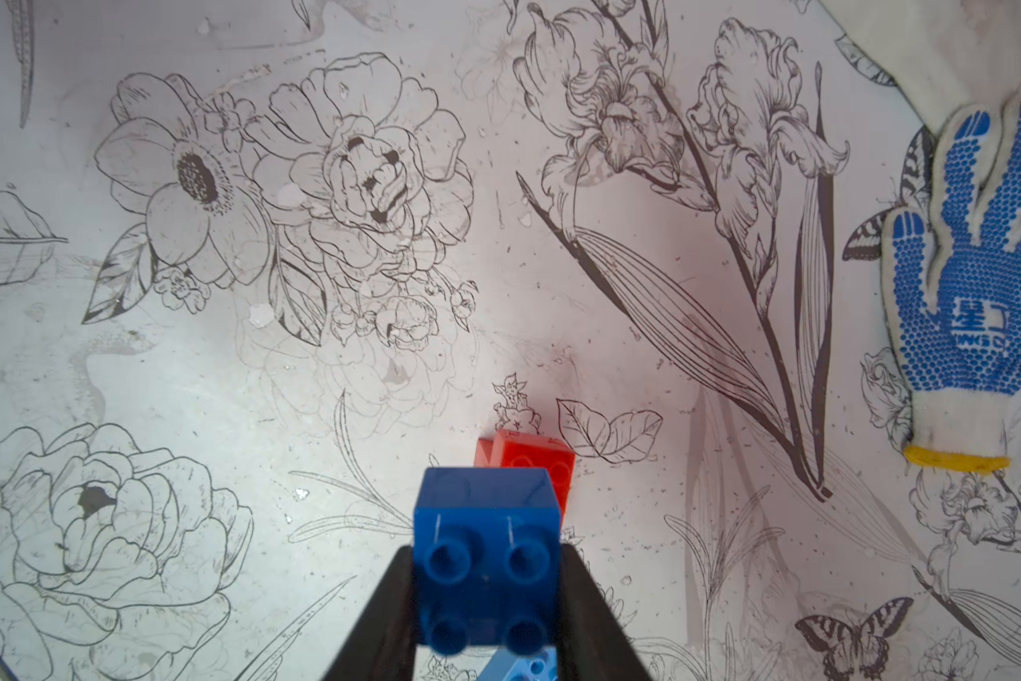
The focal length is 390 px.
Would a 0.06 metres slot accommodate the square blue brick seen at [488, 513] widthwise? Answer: Yes.
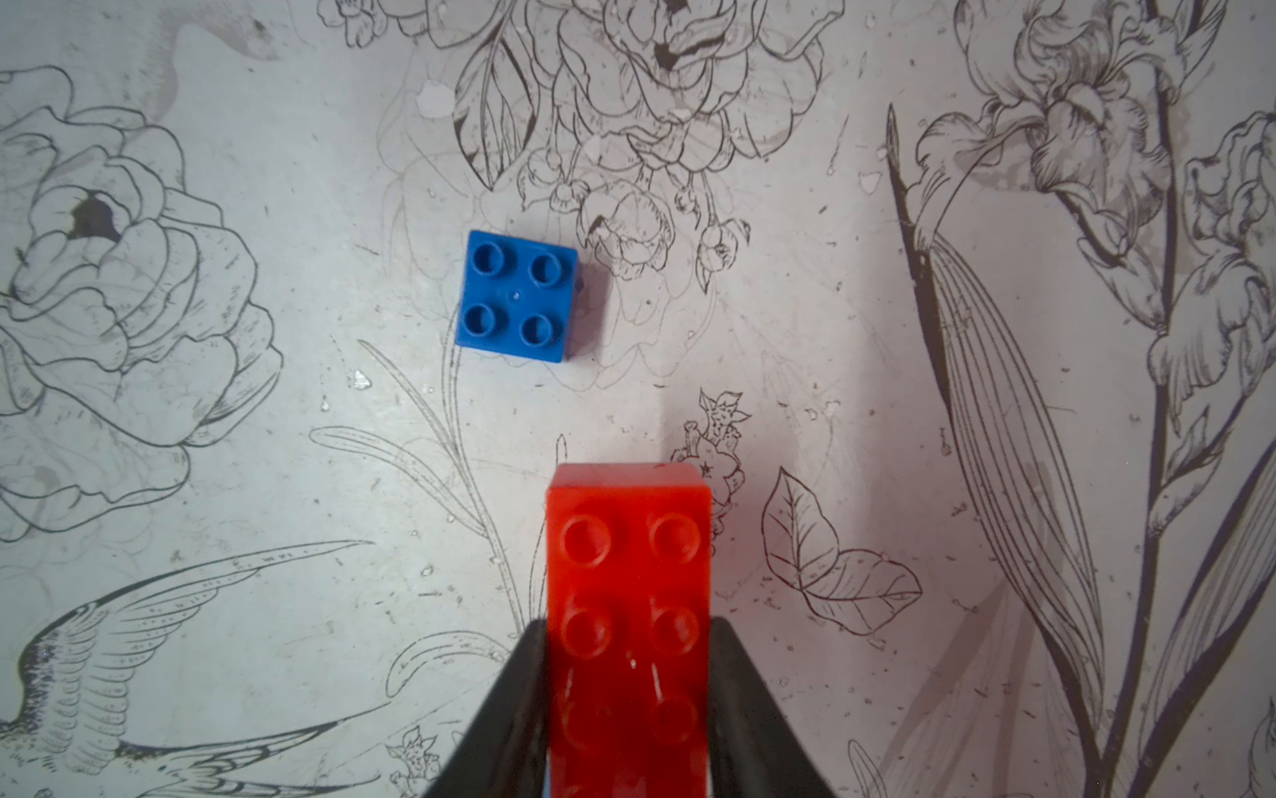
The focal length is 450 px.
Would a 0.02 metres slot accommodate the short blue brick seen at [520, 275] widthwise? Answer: No.
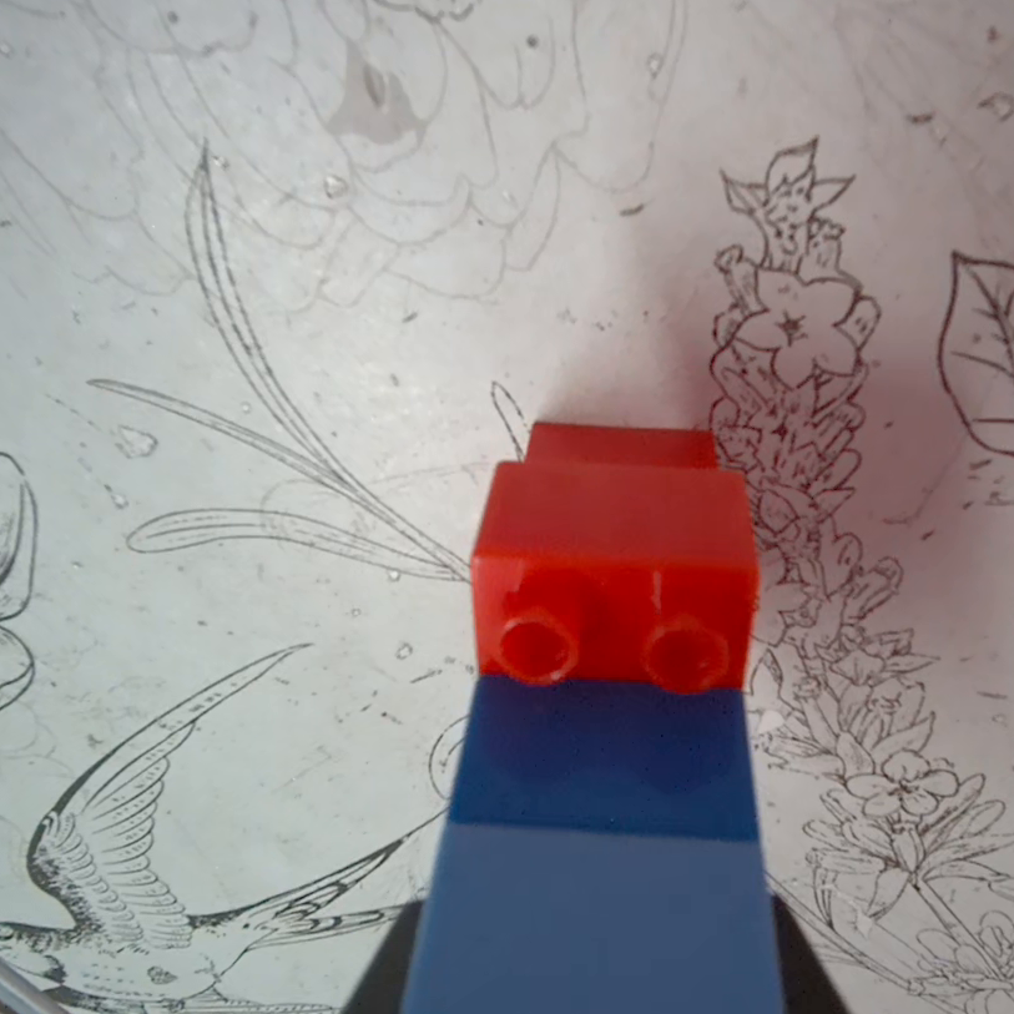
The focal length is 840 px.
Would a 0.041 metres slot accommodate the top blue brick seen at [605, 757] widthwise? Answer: Yes.
